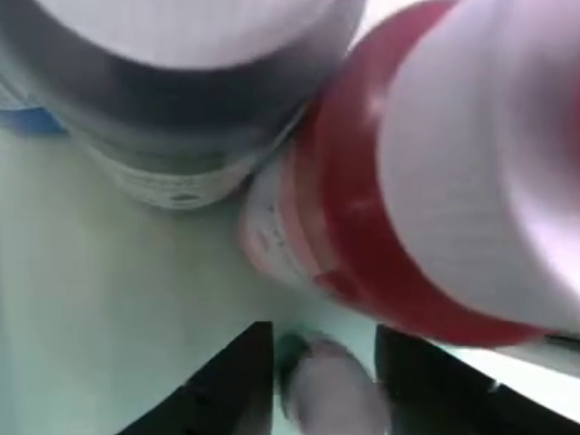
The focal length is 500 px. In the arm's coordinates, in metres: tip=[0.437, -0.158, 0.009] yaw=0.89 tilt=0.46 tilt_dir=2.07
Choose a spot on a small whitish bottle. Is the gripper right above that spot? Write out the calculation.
Small whitish bottle: pixel (334, 408)
Where the gripper would land: (325, 339)
Gap right in the image: about -0.002 m
Gap up in the image: about -0.012 m
Image right, in the arm's axes = (cos(yaw), sin(yaw)) = (cos(0.89), sin(0.89)) = (0.629, 0.777)
Image up, in the arm's axes = (-sin(yaw), cos(yaw)) = (-0.777, 0.629)
Move = gap right * image right + gap up * image up = -0.002 * (0.629, 0.777) + (-0.012) * (-0.777, 0.629) = (0.008, -0.009) m
Target = tip + move = (0.437, -0.158) + (0.008, -0.009) = (0.445, -0.167) m
Length of the move = sqrt(0.008^2 + (-0.009)^2) = 0.012 m
Lined up (within 0.02 m)? 0.012 < 0.02, so yes
